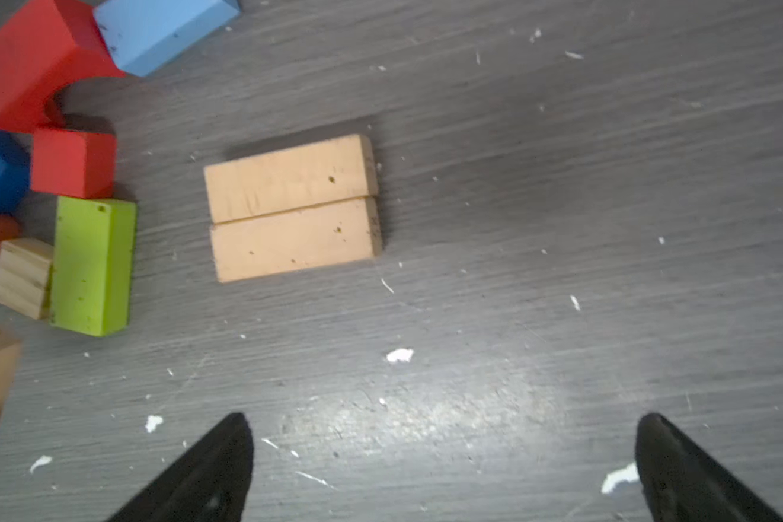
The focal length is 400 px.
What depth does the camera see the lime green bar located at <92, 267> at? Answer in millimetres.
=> About 195 millimetres.
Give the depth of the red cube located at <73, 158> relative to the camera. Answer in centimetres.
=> The camera is 19.5 centimetres from the red cube located at <73, 158>.
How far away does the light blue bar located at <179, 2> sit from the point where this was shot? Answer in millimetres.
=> 179 millimetres.
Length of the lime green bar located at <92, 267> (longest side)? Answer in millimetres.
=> I make the lime green bar located at <92, 267> about 63 millimetres.
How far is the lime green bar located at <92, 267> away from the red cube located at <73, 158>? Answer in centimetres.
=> ~5.1 centimetres
